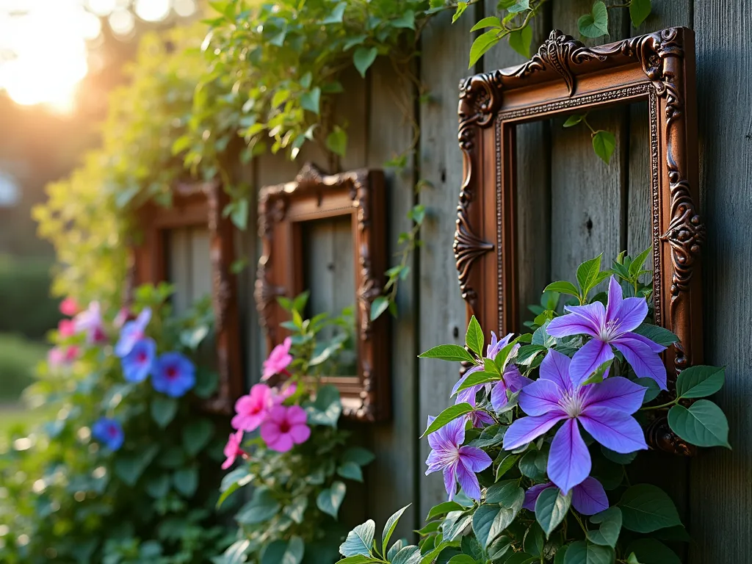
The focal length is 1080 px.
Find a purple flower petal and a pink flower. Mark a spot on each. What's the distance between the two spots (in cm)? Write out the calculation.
Purple flower petal: at (568, 457), depth ~ 91.7 cm
Pink flower: at (285, 428), depth ~ 135.4 cm
Gap across the image ~ 28.1 cm
Depth gap = 135.4 - 91.7 = 43.7 cm
Distance = sqrt(gap across the image**2 + depth gap**2) = sqrt(28.1**2 + 43.7**2) = 52.0 cm
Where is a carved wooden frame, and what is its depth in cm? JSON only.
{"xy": [556, 97], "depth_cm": 110.5}
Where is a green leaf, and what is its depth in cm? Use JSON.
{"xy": [648, 509], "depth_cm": 98.6}
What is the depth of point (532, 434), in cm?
93.8
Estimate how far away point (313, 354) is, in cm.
141.2
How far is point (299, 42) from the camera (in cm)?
134.5
